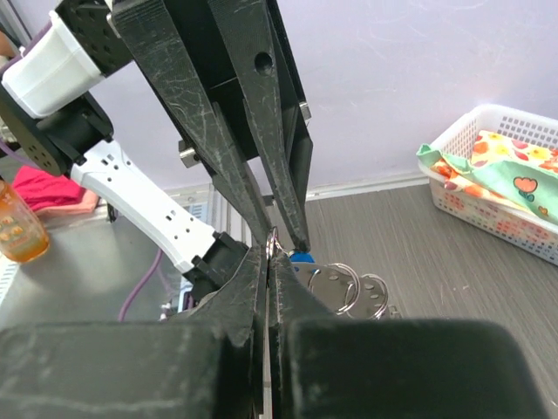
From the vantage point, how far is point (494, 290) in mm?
576

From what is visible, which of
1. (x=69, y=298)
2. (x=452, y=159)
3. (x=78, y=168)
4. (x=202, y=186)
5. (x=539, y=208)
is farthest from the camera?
(x=202, y=186)

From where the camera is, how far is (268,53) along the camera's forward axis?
0.155m

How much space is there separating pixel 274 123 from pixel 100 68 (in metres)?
0.222

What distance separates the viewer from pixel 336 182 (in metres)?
0.864

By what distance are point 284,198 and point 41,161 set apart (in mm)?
422

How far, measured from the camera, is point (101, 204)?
2.734 ft

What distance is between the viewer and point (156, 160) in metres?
0.789

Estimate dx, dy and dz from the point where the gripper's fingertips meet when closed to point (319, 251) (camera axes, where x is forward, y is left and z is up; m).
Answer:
(0.523, -0.076, -0.055)

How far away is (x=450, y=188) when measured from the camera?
575 mm

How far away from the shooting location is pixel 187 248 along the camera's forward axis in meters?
0.492

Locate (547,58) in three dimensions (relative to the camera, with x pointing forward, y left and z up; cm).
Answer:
(68.5, -48.7, 27.5)

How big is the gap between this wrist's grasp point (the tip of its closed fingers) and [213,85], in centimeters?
8.2

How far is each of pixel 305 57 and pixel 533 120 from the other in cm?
43.9

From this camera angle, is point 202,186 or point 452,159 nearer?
point 452,159

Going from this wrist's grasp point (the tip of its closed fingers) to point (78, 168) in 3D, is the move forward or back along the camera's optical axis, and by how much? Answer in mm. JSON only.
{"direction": "forward", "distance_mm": 301}

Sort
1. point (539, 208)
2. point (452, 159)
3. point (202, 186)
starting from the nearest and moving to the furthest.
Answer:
point (539, 208) < point (452, 159) < point (202, 186)

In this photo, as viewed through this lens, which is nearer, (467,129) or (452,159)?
(452,159)

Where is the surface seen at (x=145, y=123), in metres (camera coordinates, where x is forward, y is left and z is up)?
(0.727, 0.259, 0.166)

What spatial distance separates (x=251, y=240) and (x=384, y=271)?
243 millimetres

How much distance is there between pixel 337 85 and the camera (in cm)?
69.9

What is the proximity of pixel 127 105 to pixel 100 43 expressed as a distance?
1.463ft

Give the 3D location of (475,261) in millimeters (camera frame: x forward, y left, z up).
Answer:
(615, -322, -85)

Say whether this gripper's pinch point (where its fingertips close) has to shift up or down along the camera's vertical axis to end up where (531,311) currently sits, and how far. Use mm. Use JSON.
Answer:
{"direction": "down", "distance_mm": 128}

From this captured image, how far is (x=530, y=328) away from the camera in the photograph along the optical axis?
1.732 ft

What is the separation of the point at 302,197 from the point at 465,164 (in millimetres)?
508

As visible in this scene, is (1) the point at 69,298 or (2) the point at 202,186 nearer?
(1) the point at 69,298
